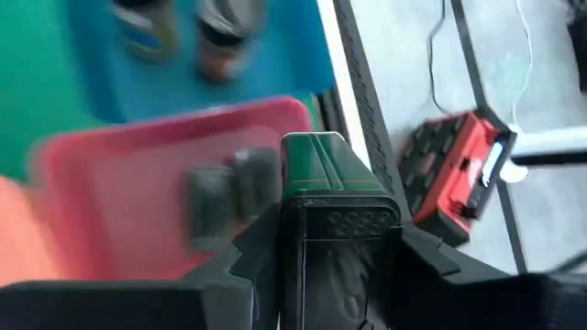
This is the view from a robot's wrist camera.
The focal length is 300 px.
1. What about the dark boxy tin at (335, 198), within 0.06 m of the jaw tips?
Yep
